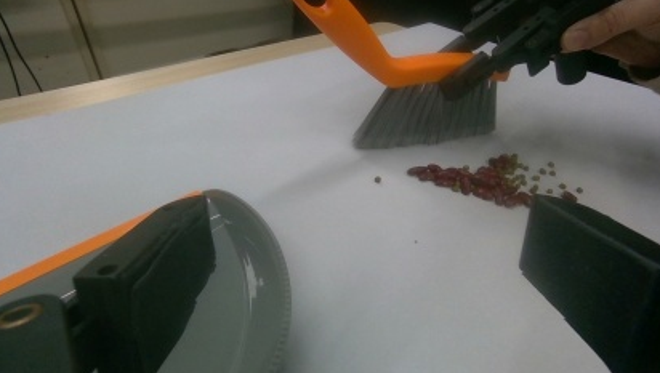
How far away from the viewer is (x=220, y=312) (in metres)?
0.174

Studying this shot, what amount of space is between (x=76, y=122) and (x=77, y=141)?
33 mm

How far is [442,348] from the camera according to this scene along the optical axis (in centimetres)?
17.1

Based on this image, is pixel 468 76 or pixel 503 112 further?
pixel 503 112

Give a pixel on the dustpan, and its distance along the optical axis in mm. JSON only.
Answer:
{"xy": [241, 316], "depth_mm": 174}

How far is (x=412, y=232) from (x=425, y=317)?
60mm

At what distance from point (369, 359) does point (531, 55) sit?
0.766 feet

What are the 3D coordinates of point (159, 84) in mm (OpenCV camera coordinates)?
(-198, -119, 400)

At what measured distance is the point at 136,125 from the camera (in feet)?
0.985

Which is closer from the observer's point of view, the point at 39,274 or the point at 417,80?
the point at 39,274

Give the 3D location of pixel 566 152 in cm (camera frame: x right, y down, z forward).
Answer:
(22.3, -3.2, 32.5)

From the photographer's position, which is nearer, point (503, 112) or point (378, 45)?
point (378, 45)

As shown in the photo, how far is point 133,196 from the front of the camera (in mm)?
235

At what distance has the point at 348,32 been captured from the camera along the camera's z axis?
0.227 metres

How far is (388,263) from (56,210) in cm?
21.2

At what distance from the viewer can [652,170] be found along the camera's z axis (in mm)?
317

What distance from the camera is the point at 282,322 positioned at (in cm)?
13.9

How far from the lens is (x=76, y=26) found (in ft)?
3.731
